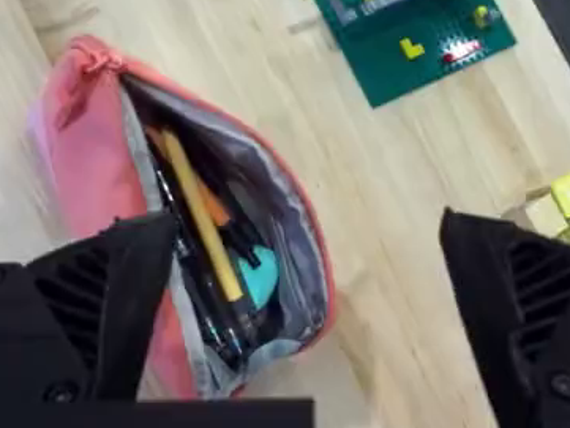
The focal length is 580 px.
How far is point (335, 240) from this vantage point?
16.41 inches

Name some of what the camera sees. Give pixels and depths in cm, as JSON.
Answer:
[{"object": "yellow-orange pen", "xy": [199, 220], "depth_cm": 35.0}, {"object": "bag", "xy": [95, 165], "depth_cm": 30.8}]

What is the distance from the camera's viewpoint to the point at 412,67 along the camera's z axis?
18.05 inches

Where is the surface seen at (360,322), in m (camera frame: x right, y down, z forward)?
(0.054, 0.077, 0.411)

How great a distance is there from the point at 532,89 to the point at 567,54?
1.41 m

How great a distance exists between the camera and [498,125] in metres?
0.47

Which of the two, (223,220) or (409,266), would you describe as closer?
(223,220)

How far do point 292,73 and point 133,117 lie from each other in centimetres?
16.7

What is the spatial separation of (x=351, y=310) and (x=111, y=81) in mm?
224

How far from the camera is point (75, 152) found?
12.33 inches

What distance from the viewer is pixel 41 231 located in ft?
1.19

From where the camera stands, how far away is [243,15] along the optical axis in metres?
0.43

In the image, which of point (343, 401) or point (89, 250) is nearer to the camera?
point (89, 250)

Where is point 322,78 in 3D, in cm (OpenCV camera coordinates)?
(2.9, -10.4, 43.7)

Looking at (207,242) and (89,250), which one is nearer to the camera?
(89,250)

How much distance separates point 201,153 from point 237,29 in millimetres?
117

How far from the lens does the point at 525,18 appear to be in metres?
0.50

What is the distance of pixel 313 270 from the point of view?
320mm
